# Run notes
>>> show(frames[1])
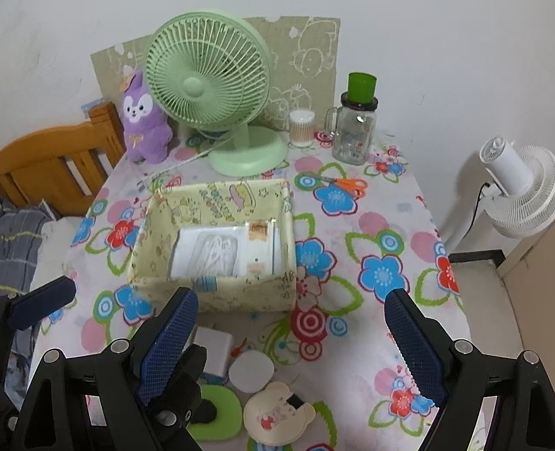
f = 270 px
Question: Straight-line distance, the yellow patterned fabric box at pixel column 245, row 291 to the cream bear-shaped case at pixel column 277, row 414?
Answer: 6.0 inches

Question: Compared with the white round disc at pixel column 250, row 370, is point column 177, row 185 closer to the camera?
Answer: no

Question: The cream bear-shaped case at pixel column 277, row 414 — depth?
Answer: 9.8 inches

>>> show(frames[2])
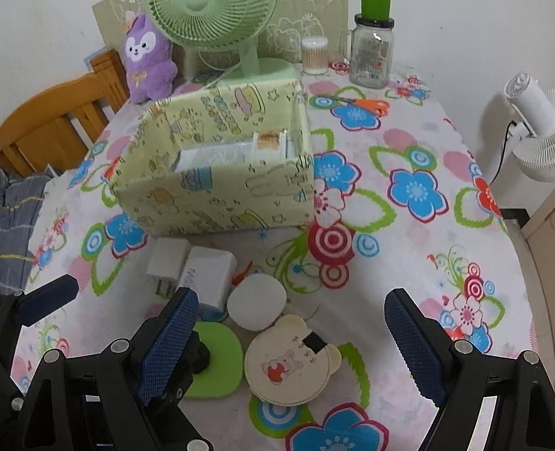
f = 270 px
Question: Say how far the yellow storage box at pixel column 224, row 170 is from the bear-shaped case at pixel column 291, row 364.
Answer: 6.7 inches

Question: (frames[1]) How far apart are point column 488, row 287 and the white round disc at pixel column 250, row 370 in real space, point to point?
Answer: 53.8 inches

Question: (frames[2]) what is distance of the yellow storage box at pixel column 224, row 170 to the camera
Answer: 8.2 inches

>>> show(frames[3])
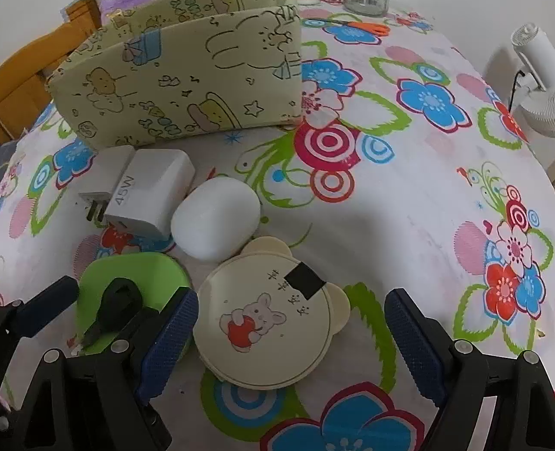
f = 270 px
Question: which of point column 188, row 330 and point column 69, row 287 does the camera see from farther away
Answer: point column 69, row 287

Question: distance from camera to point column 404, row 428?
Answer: 3.9 inches

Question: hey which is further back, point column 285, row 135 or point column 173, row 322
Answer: point column 285, row 135

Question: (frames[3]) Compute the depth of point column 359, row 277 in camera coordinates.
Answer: 5.6 inches

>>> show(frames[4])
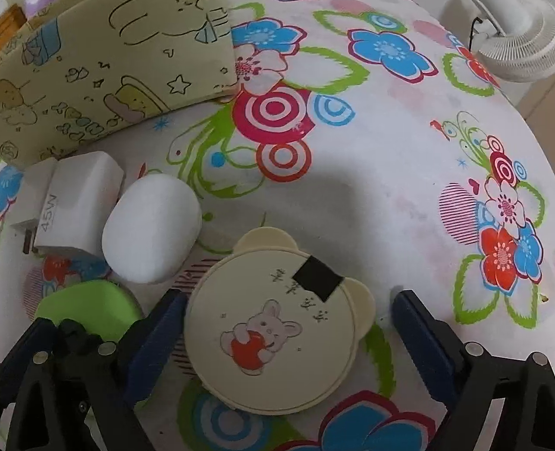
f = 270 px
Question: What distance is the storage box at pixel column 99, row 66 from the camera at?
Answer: 3.9 inches

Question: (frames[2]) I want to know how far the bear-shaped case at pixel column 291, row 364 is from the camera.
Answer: 8.0 inches

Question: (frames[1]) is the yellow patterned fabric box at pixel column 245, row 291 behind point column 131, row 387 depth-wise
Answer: yes

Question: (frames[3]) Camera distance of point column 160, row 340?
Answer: 3.1 inches

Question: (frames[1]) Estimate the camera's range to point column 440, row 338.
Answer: 2.8 inches

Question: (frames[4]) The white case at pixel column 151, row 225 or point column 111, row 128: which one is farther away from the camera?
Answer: point column 111, row 128

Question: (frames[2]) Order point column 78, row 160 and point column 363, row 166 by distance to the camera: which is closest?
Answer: point column 363, row 166

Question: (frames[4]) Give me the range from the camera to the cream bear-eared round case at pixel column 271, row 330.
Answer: 4.0 inches

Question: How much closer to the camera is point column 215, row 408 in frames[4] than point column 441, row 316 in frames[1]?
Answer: 8.5 inches

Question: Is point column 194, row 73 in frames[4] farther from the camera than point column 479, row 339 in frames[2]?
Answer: no

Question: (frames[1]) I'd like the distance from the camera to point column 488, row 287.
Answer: 40.9 inches

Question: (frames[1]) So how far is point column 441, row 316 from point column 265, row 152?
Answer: 17.3 inches

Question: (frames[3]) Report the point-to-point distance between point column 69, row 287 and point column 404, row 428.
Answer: 8.4 inches

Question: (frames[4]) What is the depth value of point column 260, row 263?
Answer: 4.4 inches

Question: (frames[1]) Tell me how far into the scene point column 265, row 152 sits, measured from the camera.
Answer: 21.0 inches

